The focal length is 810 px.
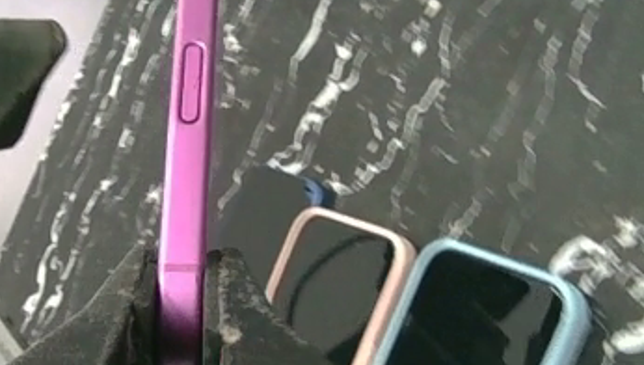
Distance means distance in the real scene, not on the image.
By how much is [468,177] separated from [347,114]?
3.82 inches

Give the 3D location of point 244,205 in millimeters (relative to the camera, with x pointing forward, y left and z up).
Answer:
(469, 46, -13)

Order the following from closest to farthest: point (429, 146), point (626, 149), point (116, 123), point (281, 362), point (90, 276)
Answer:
1. point (281, 362)
2. point (626, 149)
3. point (429, 146)
4. point (90, 276)
5. point (116, 123)

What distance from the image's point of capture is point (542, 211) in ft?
1.07

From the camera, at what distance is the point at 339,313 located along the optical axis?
36.9 centimetres

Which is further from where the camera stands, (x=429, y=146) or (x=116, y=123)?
(x=116, y=123)

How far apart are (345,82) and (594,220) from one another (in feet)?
0.57

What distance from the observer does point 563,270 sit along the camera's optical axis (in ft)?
1.02

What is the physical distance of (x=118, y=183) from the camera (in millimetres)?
610

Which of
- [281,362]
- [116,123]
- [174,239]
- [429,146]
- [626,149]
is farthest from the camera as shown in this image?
[116,123]

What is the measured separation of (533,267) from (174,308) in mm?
208

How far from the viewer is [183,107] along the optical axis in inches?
5.61

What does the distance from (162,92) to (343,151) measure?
0.748ft

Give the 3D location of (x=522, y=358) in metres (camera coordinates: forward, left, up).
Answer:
(0.298, -0.070, -0.062)

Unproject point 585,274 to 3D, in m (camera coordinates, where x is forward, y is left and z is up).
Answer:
(0.305, -0.094, -0.033)

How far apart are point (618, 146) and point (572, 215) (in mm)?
30

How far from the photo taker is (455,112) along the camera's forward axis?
379 millimetres

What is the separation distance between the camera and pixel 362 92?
43.2 cm

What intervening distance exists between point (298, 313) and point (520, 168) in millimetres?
124

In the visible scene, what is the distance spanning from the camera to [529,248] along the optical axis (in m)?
0.33

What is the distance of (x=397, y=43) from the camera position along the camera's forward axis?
0.42m

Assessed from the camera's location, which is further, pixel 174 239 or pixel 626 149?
pixel 626 149
